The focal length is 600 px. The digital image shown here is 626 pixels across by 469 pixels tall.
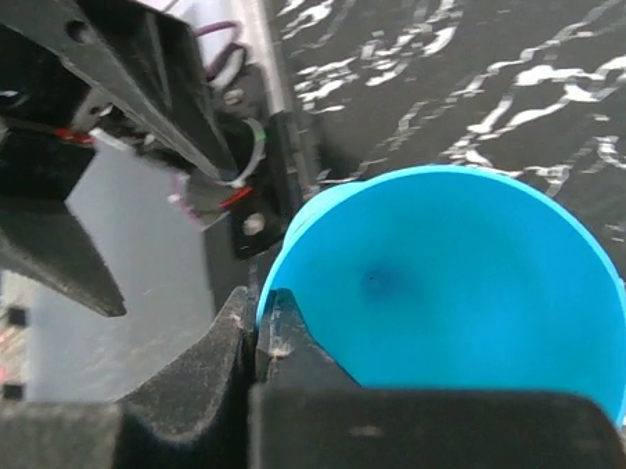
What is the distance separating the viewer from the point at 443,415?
3.3 centimetres

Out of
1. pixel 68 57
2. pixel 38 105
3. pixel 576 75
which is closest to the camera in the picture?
pixel 68 57

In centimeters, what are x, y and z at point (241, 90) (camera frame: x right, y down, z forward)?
(-7.3, -14.7, 61.2)

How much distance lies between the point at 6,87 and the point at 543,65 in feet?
1.055

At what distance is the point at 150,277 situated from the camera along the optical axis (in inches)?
25.19

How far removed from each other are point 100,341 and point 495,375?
59.3cm

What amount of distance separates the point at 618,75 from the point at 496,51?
0.087 metres

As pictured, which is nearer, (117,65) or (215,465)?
(215,465)

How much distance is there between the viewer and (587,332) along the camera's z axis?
5.65 inches

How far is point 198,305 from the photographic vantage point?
1.877 ft

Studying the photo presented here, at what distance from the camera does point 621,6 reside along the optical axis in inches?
14.61

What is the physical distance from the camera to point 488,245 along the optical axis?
0.547 ft

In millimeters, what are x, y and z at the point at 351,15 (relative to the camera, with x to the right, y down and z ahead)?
(33, -194, 532)

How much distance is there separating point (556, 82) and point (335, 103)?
18.8 cm

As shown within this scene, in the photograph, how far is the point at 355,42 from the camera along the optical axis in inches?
20.45

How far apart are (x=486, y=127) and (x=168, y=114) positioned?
25.4 cm

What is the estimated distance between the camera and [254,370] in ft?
0.319

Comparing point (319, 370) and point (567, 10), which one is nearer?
point (319, 370)

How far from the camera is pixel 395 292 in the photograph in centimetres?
19.2

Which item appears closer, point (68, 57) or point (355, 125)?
point (68, 57)

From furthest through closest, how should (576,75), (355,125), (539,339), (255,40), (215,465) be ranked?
(255,40) → (355,125) → (576,75) → (539,339) → (215,465)

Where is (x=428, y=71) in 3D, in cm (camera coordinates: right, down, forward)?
(8.8, -12.5, 45.9)

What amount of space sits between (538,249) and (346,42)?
0.412m
